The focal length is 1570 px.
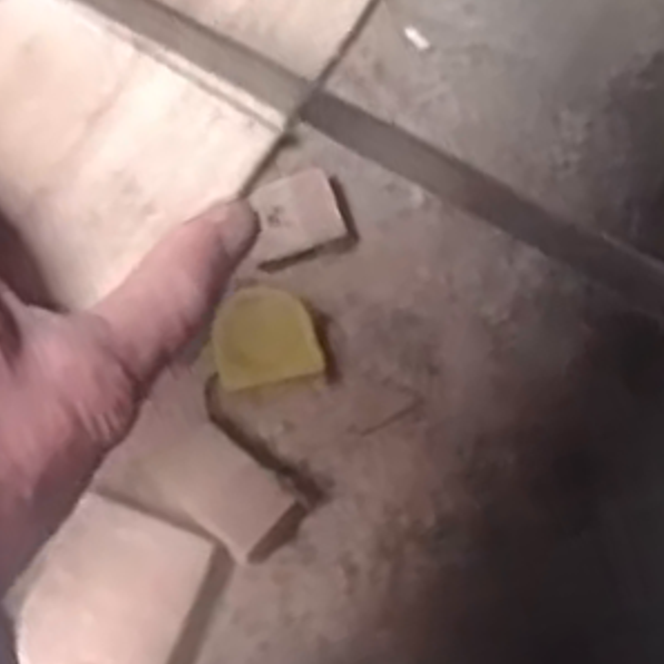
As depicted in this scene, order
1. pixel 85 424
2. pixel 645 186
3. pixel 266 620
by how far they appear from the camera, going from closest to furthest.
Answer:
pixel 85 424
pixel 266 620
pixel 645 186

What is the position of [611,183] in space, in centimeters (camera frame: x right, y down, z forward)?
(16.6, -8.8, 94.2)

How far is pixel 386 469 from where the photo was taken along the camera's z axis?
878mm

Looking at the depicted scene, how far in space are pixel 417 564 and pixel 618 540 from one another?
0.375ft

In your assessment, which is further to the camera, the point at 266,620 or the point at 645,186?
the point at 645,186

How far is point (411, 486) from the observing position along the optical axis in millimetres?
878

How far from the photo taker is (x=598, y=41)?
95.1cm

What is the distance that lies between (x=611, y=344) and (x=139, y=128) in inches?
21.10

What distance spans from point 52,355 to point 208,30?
10.7 centimetres

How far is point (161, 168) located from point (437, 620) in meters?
0.515

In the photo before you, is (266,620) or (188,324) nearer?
(188,324)

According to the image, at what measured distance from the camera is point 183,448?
85.8 centimetres

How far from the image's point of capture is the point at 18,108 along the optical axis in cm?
40.5

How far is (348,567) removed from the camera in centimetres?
86.0

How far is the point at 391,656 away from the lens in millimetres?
857

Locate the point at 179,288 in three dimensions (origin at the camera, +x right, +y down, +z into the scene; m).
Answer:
(-0.037, -0.011, 0.379)

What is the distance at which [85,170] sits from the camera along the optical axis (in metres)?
0.401

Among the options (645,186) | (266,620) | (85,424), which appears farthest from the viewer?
(645,186)

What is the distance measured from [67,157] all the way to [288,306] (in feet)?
1.572

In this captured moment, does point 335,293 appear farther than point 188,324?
Yes

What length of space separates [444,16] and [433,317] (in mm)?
189

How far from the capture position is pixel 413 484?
0.878 meters

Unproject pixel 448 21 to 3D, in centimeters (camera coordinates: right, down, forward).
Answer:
(7.0, -18.7, 95.1)
